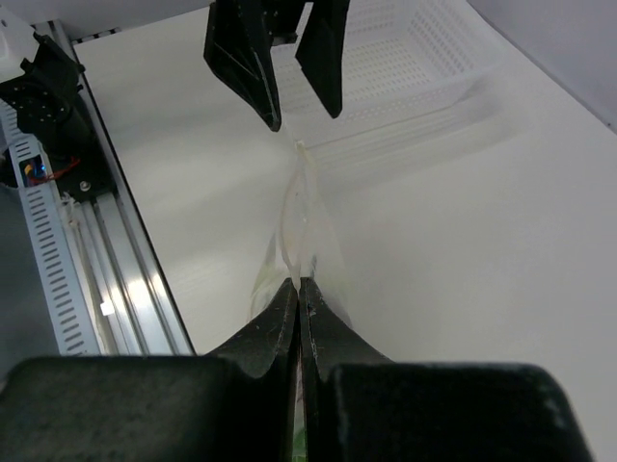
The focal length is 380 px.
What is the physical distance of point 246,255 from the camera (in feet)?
1.57

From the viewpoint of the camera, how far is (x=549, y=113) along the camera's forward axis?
0.61 meters

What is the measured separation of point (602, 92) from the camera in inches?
23.80

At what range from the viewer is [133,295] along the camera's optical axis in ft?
1.48

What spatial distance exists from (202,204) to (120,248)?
11.8 centimetres

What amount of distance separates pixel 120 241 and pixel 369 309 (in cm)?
32.6

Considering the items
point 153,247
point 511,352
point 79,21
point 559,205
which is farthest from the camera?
point 79,21

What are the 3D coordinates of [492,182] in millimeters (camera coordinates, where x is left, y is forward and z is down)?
(-264, 539, -74)

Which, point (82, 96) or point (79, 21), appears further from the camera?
point (79, 21)

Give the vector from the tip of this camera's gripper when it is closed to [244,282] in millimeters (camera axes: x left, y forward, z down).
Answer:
(74, 313, 39)

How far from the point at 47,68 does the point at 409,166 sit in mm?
468

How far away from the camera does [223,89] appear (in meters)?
0.61

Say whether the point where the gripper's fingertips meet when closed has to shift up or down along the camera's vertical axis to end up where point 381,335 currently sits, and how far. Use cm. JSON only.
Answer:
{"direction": "down", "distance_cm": 9.7}

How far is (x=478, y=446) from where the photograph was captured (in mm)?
29

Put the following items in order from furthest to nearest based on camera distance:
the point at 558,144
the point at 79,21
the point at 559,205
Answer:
the point at 79,21 → the point at 558,144 → the point at 559,205

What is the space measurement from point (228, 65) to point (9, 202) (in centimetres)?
41.2

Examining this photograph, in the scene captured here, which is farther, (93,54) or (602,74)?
(93,54)

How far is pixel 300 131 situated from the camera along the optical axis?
0.57 meters

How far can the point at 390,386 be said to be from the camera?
3.2 cm

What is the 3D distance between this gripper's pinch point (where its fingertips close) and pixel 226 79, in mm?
216

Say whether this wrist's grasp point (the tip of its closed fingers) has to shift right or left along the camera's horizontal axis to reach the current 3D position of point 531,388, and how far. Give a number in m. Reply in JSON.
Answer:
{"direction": "right", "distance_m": 0.023}

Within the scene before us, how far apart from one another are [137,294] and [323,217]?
0.815ft

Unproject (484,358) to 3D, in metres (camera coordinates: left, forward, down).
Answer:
(-0.201, 0.428, 0.142)

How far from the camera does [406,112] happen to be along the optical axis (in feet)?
1.78

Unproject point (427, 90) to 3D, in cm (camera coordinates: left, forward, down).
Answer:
(-15.4, 48.6, -18.6)

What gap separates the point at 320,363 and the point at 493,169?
1.840 ft
